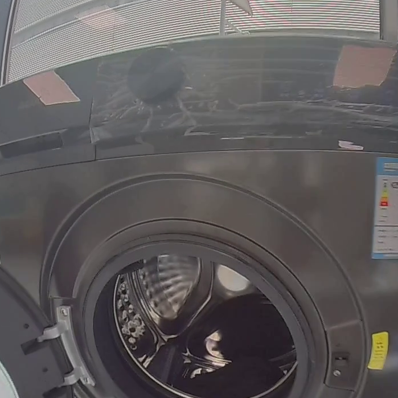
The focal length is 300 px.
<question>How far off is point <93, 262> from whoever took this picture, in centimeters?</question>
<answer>38.6 centimeters.</answer>
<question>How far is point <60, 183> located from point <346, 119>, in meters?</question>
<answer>0.341 meters.</answer>
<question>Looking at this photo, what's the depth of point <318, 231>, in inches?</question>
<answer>11.5 inches.</answer>
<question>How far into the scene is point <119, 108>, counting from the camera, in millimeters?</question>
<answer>341 millimeters.</answer>
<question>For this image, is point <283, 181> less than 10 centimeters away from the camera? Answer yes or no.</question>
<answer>No.</answer>
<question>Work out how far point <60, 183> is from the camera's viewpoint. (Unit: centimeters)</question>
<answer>38.6 centimeters.</answer>
